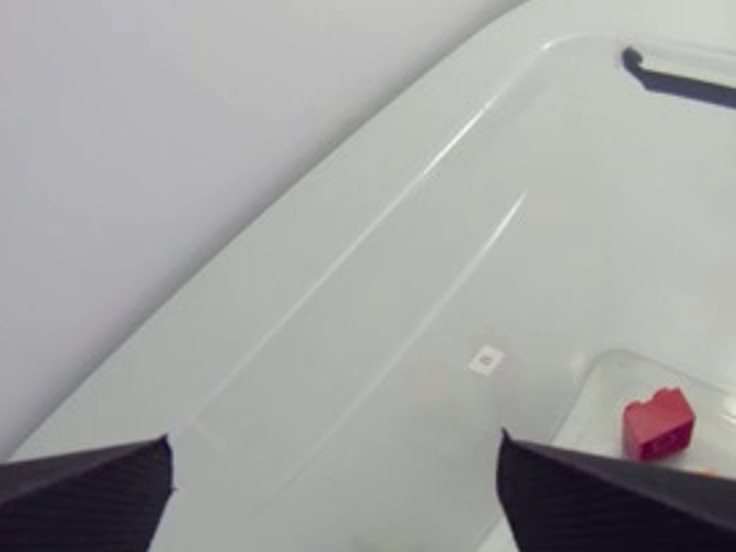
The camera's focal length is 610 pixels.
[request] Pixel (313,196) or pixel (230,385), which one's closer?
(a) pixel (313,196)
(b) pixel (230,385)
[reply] (b)
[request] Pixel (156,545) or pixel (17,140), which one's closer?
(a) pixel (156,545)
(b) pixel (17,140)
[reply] (a)
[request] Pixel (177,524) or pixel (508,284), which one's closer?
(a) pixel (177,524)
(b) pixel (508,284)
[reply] (a)
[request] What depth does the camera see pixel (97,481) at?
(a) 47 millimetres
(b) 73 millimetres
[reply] (b)
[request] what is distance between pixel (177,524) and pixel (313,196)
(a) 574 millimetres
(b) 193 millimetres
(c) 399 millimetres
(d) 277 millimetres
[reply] (c)
